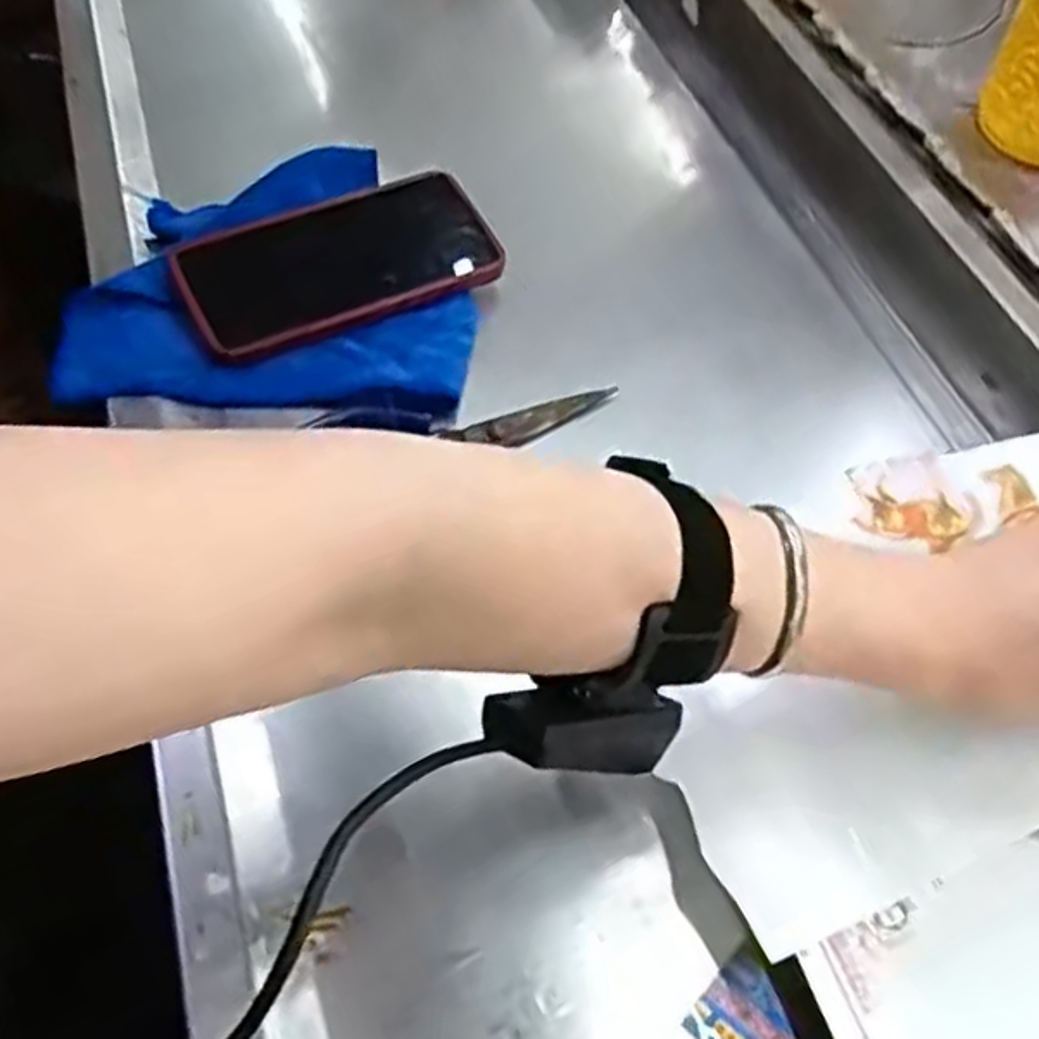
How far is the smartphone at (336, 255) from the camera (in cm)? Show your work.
Opposite edges: (185, 312), (485, 221)
Physical size parallel to the image plane ~ 16.7 cm
Apparent size = sqrt((485 - 185)**2 + (312 - 221)**2) = 313 px
Focal length ~ 1040 px
Depth = focal length * physical size / apparent size = 1040 * 16.7 / 313 = 55.5 cm
